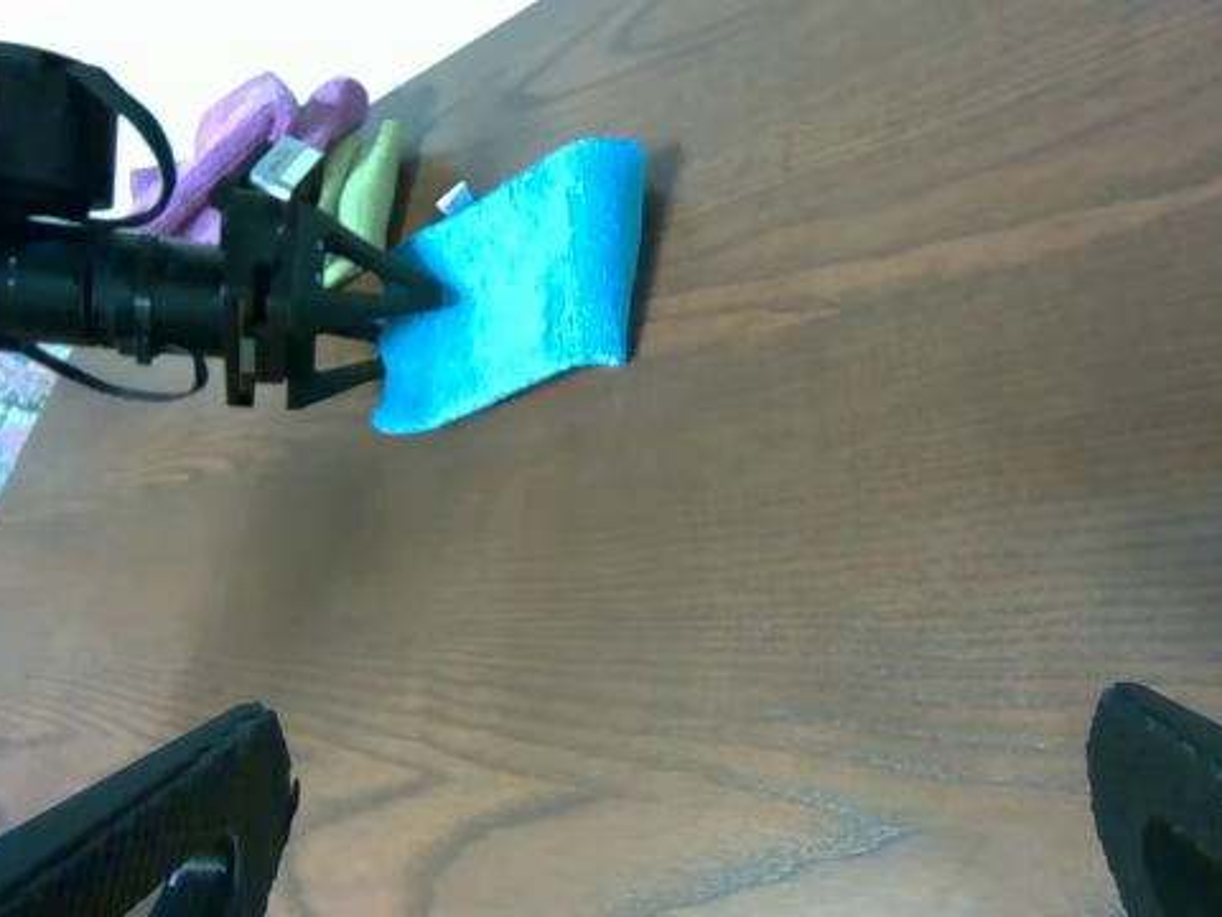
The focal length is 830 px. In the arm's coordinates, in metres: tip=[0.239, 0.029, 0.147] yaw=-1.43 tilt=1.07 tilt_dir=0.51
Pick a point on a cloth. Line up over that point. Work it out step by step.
Cloth: at (533, 253)
Where the gripper would land: (1018, 856)
Offset right in the picture ~ -0.159 m
Offset up in the picture ~ 0.259 m
Picture right, in the arm's axes = (cos(yaw), sin(yaw)) = (cos(-1.43), sin(-1.43)) = (0.140, -0.990)
Picture up, in the arm's axes = (-sin(yaw), cos(yaw)) = (0.990, 0.140)
Move = offset right * picture right + offset up * picture up = -0.159 * (0.140, -0.990) + 0.259 * (0.990, 0.140) = (0.234, 0.194) m
New position = tip + move = (0.239, 0.029) + (0.234, 0.194) = (0.473, 0.223) m
Length of the move = sqrt(0.234**2 + 0.194**2) = 0.304 m
Already lined up (within 0.02 m)? 0.304 >= 0.02, so no
